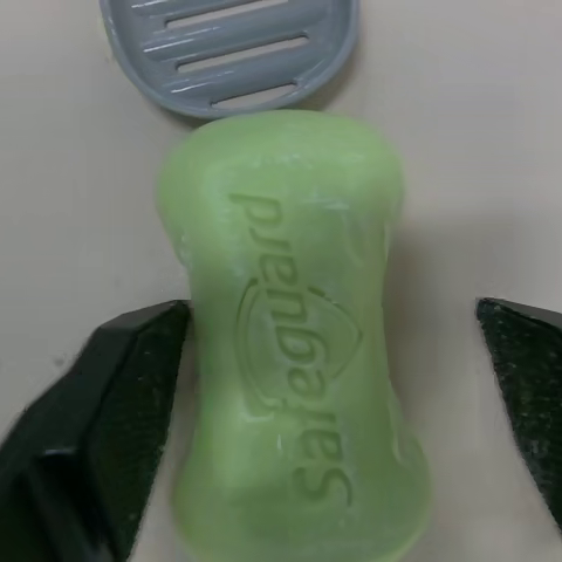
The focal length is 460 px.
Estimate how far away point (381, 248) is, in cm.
8.4
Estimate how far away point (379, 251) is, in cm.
8.3
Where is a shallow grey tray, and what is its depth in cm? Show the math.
Position in the image: (185, 52)
Edges: (117, 59), (347, 59)
Span in pixels = 347 - 117 = 230 px
Physical span ≈ 5.3 cm
Depth = focal length × physical span / span in pixels = 460 × 5.3 / 230 = 10.6 cm
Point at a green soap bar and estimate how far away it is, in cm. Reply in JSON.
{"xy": [305, 467], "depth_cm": 7.3}
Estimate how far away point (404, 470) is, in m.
0.078
